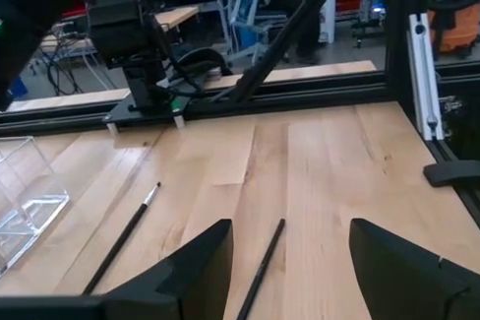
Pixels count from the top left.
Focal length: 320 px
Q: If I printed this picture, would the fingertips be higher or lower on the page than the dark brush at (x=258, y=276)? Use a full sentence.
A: In the picture, the fingertips appear higher than the dark brush at (x=258, y=276).
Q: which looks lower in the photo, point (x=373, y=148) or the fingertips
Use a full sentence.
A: In the photo, the fingertips appear lower than point (x=373, y=148).
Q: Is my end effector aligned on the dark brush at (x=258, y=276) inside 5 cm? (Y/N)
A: N
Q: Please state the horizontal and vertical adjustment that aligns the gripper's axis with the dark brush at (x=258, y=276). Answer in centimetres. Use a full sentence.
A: The sideways and vertical offset from the gripper's axis to the dark brush at (x=258, y=276) is 1.6 cm to the left and 9.1 cm down.
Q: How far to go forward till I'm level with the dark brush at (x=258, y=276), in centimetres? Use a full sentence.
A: Only counting the approach direction, the dark brush at (x=258, y=276) is forward of the fingertip plane by 10.0 cm.
